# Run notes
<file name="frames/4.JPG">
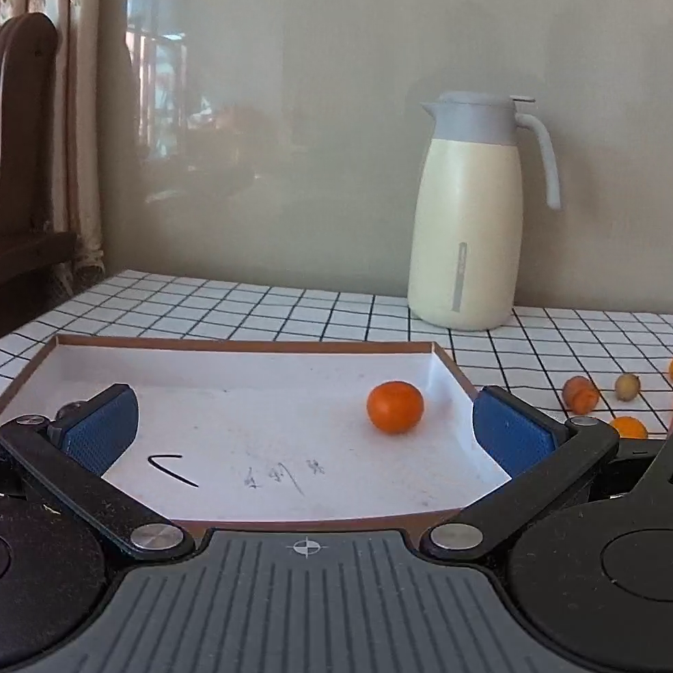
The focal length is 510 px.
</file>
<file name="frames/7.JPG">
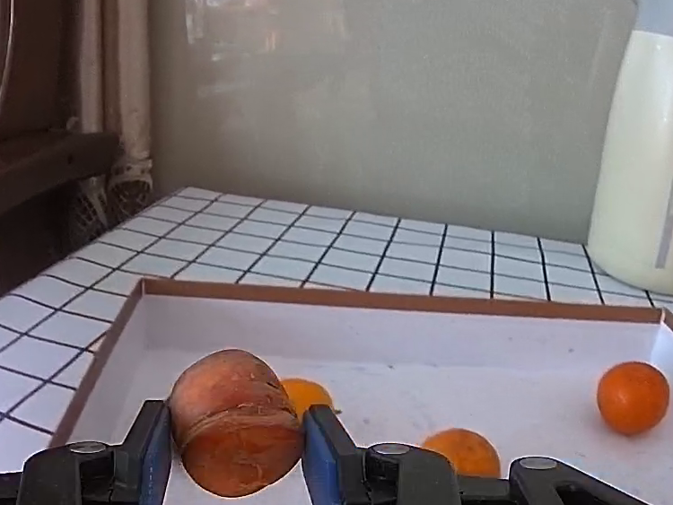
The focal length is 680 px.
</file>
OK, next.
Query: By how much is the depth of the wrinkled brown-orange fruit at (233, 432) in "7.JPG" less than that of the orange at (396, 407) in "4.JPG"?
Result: 8.7 inches
